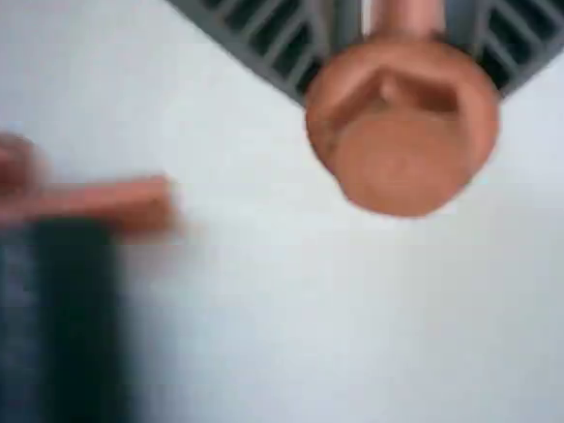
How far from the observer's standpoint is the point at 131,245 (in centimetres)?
17.0

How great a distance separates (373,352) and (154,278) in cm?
9.8

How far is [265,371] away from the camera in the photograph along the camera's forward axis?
196 mm

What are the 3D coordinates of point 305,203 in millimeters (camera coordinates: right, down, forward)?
(8, -3, 157)

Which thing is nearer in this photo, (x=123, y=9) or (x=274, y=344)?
(x=123, y=9)

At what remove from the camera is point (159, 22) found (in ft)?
0.435

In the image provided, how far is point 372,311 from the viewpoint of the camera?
178mm

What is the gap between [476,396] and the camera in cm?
19.8

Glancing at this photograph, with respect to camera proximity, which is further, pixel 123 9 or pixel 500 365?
pixel 500 365

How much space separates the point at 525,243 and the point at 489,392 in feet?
0.256

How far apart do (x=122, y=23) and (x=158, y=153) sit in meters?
0.041

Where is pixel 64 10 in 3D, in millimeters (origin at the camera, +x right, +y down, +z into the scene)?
(-65, -60, 132)

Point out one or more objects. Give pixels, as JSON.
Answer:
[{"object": "copper bolt", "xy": [402, 136]}]

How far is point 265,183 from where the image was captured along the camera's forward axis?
6.09 inches

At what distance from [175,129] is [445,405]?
17.0 cm

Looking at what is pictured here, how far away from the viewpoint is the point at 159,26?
0.436 feet

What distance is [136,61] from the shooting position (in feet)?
0.452
